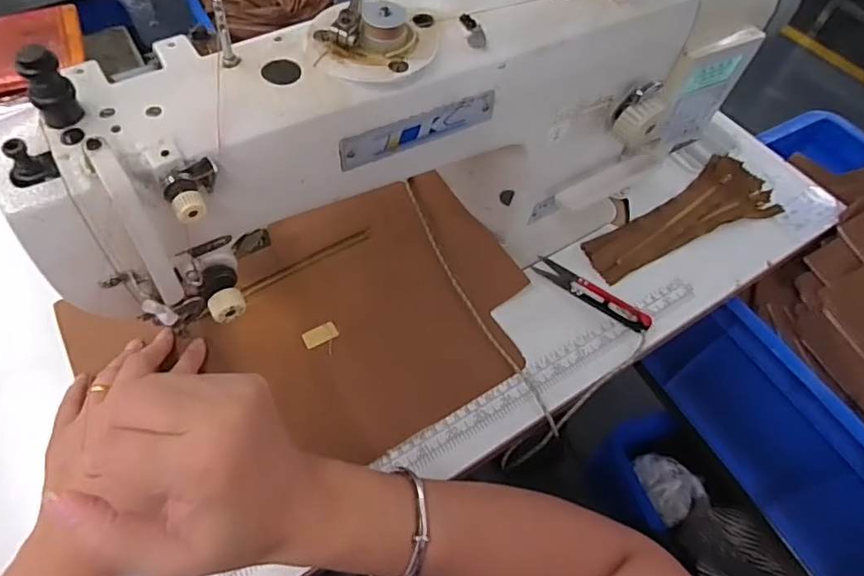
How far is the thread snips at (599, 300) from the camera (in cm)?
49.1
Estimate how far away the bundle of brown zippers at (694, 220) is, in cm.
54.2
